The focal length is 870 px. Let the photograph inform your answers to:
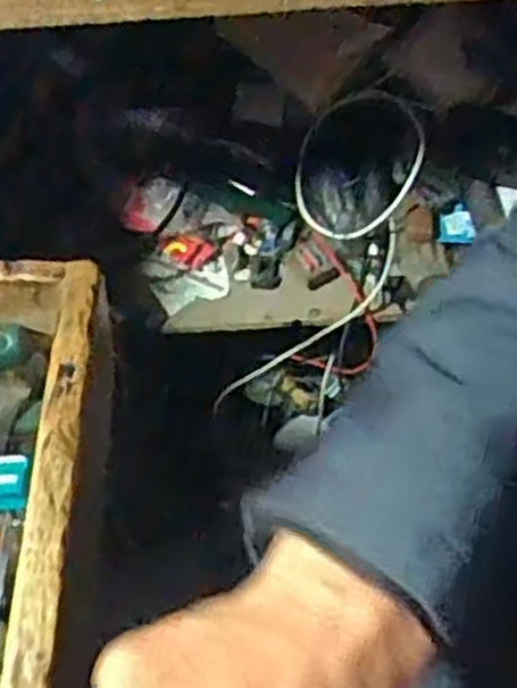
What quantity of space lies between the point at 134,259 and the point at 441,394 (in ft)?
1.783

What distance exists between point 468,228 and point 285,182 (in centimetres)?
16.6

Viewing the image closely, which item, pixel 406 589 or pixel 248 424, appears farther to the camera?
pixel 248 424

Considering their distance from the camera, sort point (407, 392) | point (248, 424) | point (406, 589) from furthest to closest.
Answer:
point (248, 424)
point (407, 392)
point (406, 589)

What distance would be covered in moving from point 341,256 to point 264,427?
0.874ft

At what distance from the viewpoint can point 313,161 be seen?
792 mm

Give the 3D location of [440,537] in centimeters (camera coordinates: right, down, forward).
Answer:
(6.2, 6.4, 32.0)

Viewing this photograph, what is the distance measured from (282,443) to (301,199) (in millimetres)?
307

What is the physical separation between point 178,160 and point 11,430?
38.9 centimetres

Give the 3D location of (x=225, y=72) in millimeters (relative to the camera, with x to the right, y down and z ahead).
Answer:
(-29, -239, 737)

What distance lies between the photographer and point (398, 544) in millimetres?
317

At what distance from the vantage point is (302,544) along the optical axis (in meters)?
0.322

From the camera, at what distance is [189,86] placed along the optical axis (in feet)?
2.467

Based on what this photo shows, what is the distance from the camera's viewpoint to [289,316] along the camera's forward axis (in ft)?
2.532

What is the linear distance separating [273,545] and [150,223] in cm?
47.7

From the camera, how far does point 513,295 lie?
0.388 m

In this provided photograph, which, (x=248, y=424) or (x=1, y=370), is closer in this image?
(x=1, y=370)

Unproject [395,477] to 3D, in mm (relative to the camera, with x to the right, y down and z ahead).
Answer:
(50, 46, 333)

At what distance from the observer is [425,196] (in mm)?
734

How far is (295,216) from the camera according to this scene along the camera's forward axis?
784mm

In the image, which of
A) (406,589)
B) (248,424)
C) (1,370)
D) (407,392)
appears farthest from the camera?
(248,424)

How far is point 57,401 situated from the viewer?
408mm
